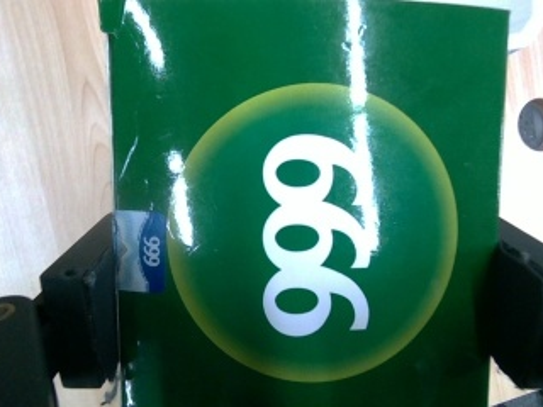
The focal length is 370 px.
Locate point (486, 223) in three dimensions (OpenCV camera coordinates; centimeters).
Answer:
(3.9, 0.4, 6.8)

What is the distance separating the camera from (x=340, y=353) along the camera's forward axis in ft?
0.22

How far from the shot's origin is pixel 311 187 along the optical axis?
6.3 centimetres

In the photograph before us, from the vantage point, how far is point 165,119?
0.201 feet

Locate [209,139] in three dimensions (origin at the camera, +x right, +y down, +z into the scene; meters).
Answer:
(-0.010, -0.011, 0.062)

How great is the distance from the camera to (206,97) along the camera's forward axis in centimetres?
6.1

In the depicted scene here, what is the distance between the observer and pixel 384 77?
63 mm

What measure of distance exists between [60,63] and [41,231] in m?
0.12

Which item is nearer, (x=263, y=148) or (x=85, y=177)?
(x=263, y=148)

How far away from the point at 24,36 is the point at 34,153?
0.09 meters

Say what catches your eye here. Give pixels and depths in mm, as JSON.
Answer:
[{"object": "green box", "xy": [306, 211], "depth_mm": 64}]

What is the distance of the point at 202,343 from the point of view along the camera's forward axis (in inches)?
2.59

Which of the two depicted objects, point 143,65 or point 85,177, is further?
point 85,177

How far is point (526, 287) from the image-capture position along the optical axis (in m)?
0.06

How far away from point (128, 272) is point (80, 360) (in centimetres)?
1.8

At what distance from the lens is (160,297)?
0.213 feet
